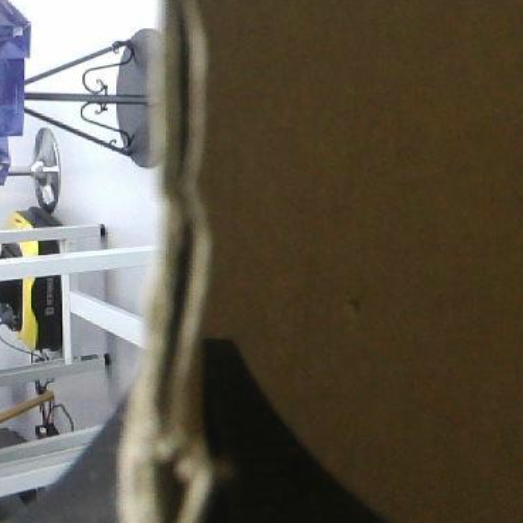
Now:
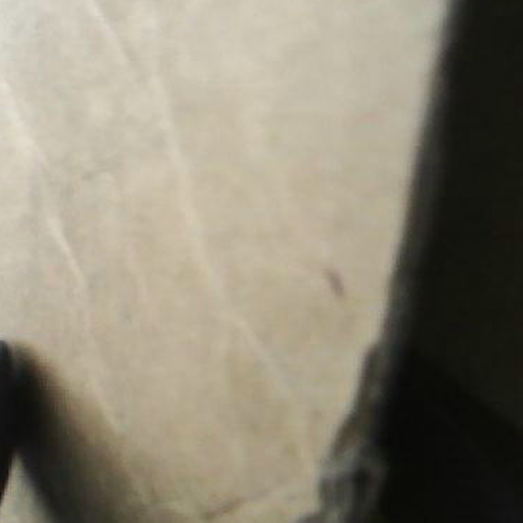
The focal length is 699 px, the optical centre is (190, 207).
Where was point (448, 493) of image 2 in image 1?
on the gripper
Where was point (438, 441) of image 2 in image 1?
on the gripper
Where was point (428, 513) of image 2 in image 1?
on the gripper
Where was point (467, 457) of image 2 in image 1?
on the gripper
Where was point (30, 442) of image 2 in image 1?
moved
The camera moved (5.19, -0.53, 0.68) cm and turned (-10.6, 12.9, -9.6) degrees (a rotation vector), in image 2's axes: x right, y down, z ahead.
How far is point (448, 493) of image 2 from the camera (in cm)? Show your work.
Match in image 1: it moves with the camera, so can't triangulate
Estimated depth ≈ 7.9 cm
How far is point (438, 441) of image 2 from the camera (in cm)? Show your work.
Match in image 1: it moves with the camera, so can't triangulate
Estimated depth ≈ 8.5 cm
